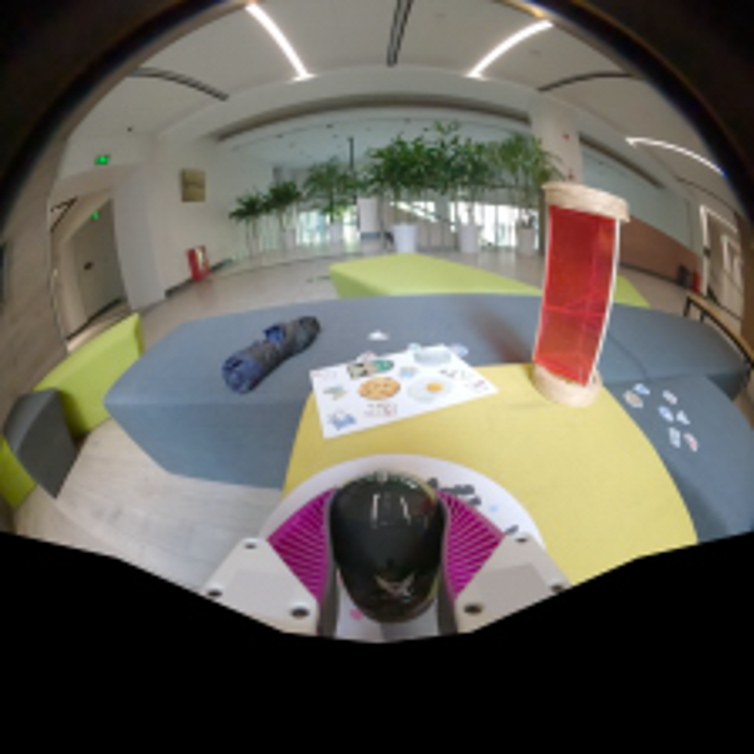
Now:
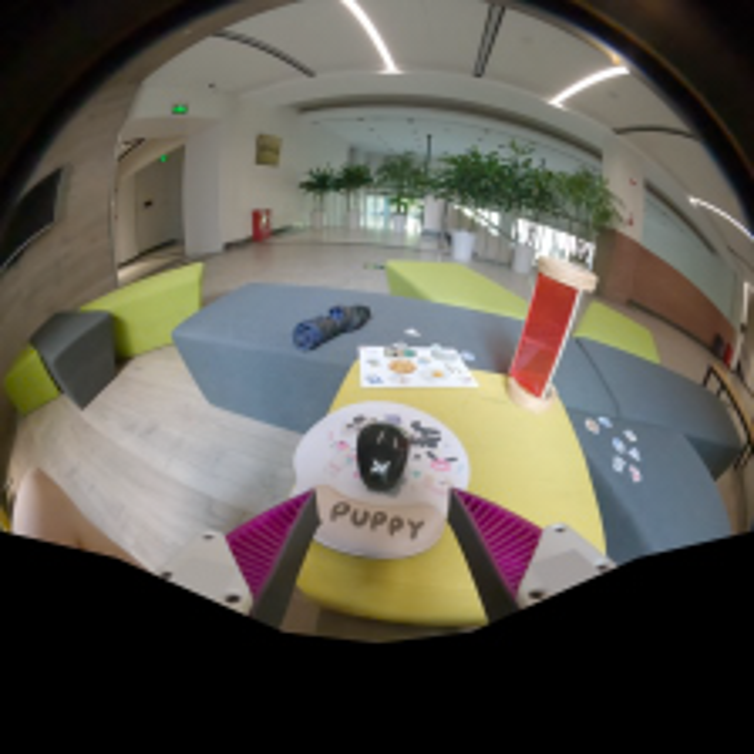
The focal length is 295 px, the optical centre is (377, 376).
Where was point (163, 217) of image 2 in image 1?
[104, 276]
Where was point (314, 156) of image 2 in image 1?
[239, 183]
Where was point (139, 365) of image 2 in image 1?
[96, 440]
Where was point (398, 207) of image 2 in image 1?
[332, 216]
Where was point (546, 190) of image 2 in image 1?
[480, 163]
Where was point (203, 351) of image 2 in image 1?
[137, 417]
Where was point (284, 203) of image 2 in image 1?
[218, 237]
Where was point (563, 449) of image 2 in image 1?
[633, 447]
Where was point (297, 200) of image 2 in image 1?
[230, 230]
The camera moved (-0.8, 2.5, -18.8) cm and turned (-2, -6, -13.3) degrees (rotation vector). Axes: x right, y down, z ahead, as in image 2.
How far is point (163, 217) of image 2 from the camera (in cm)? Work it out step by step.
In image 1: (104, 276)
Lens distortion: too large to triangulate
Depth by eye ~ 472.7 cm
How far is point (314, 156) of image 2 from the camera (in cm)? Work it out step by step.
In image 1: (239, 183)
Lens distortion: too large to triangulate
Depth by eye ~ 539.6 cm
